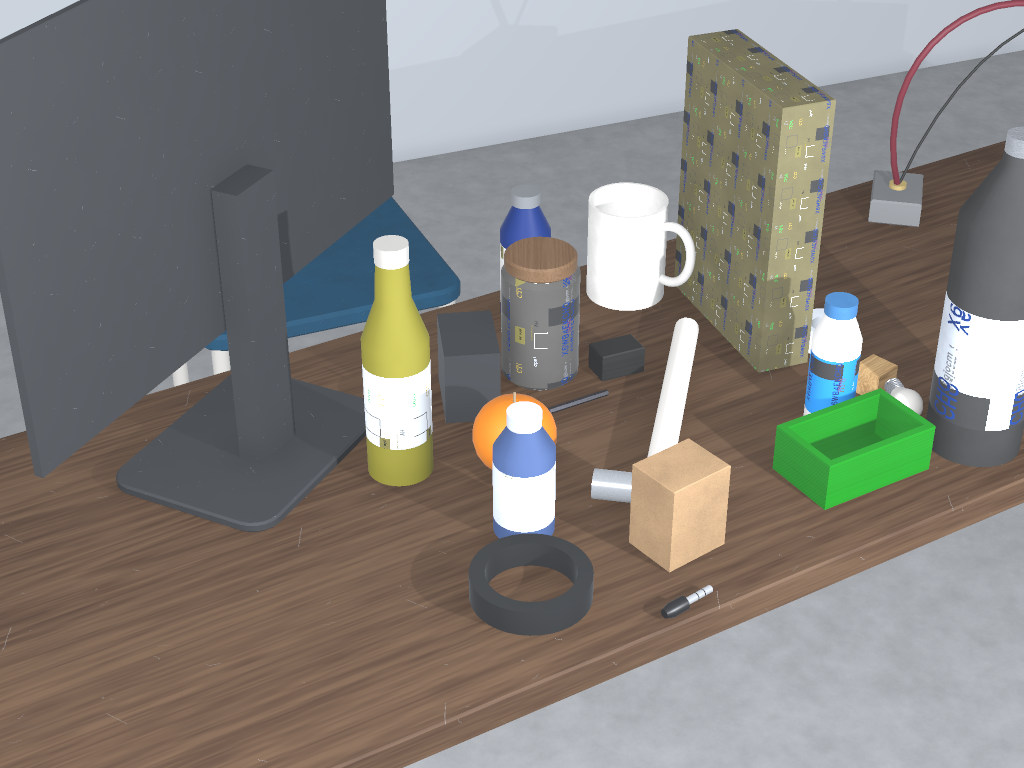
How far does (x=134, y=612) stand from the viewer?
1370 mm

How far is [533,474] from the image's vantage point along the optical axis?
140.4 centimetres

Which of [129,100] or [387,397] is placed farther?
[387,397]

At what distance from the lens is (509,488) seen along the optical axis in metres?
1.414

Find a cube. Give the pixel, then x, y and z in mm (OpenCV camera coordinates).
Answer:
(874, 374), at (349, -9, 1620)

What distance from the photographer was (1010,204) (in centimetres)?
141.5

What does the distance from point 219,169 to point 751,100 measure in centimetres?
50.8

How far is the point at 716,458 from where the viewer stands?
4.619 ft

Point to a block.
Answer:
(616,357)

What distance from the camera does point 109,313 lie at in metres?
1.308

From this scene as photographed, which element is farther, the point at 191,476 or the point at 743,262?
the point at 743,262

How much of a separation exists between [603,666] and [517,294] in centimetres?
41.1

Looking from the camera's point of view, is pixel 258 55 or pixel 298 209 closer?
pixel 258 55

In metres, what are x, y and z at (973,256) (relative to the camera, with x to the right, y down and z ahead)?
(0.396, -0.109, 1.443)

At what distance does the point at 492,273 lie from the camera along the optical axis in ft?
12.201

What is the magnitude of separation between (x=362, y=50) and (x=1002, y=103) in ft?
10.873

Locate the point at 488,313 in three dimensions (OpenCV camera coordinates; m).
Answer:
(-0.023, -0.068, 1.629)

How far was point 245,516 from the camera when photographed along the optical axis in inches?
57.57

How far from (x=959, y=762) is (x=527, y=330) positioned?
1.231 meters
